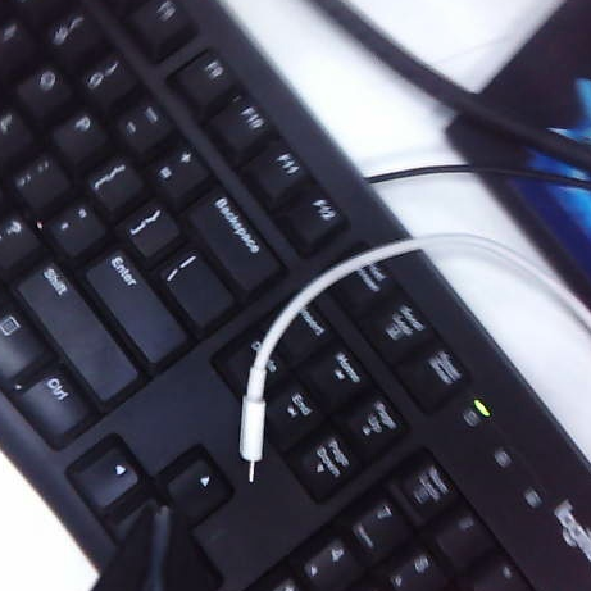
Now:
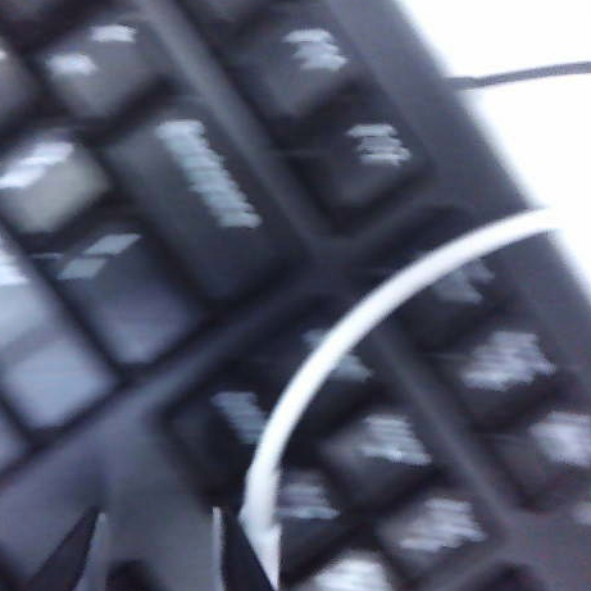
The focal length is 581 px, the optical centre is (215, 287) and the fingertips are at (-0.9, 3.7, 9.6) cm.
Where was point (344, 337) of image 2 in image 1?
[304, 298]
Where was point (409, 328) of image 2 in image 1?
[342, 306]
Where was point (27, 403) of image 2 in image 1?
[143, 350]
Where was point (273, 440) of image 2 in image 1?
[263, 350]
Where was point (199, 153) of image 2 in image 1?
[226, 214]
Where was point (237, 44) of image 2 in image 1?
[244, 163]
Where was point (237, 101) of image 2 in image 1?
[246, 191]
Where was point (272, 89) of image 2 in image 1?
[263, 185]
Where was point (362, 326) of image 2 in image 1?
[313, 292]
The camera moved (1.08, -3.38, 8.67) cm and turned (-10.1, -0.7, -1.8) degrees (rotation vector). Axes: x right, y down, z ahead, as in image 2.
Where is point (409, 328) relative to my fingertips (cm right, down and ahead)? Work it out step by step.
In image 1: (342, 306)
Lens distortion: small
Corrected for the turn = (342, 306) rotated by (10.1, 0.7, 1.8) degrees = (352, 207)
Disparity in y = 207 - 328 = -121 px
Pixels from centre = 207 - 287 = -80 px
Depth = (focal length * move down - pixels from centre * move ahead) / disparity = (581 * (-3.38) - (-80) * 8.67) / (-121) = (-1963.78 - (-693.6)) / (-121) = -1270.18 / (-121) = 10.5 cm
Right of the camera = (x - centre x) * depth / focal length = (409 - 215) * 10.5 / 581 = 3.5 cm
Down from the camera = (y - centre y) * depth / focal length = (328 - 287) * 10.5 / 581 = 0.7 cm
Offset = (right, down, depth) - fingertips = (3.5, 0.7, 10.5) - (-0.9, 3.7, 9.6) = (4.4, -3.0, 0.9) cm
Between the fingers? no
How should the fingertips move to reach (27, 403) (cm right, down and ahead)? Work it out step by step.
In image 1: (143, 350)
Lens distortion: small
Corrected for the turn = (143, 350) rotated by (10.1, 0.7, 1.8) degrees = (150, 245)
Disparity in y = 245 - 403 = -158 px
Pixels from centre = 245 - 287 = -42 px
Depth = (focal length * move down - pixels from centre * move ahead) / disparity = (581 * (-3.38) - (-42) * 8.67) / (-158) = (-1963.78 - (-364.14)) / (-158) = -1599.64 / (-158) = 10.1 cm
Right of the camera = (x - centre x) * depth / focal length = (27 - 215) * 10.1 / 581 = -3.3 cm
Down from the camera = (y - centre y) * depth / focal length = (403 - 287) * 10.1 / 581 = 2.0 cm
Offset = (right, down, depth) - fingertips = (-3.3, 2.0, 10.1) - (-0.9, 3.7, 9.6) = (-2.4, -1.7, 0.5) cm
Between the fingers? maybe
